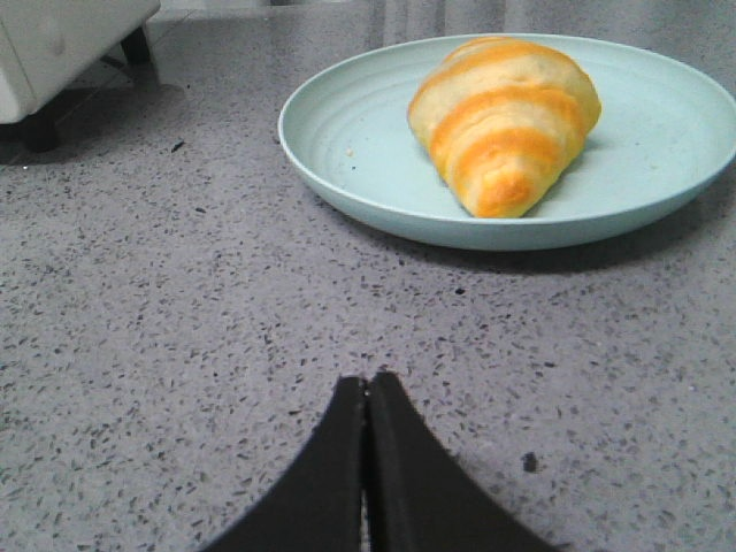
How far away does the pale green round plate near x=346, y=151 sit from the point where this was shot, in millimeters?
287 mm.

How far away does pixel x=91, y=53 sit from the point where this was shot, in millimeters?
340 mm.

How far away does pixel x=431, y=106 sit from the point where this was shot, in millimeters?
250 mm.

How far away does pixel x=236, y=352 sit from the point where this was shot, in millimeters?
187 mm.

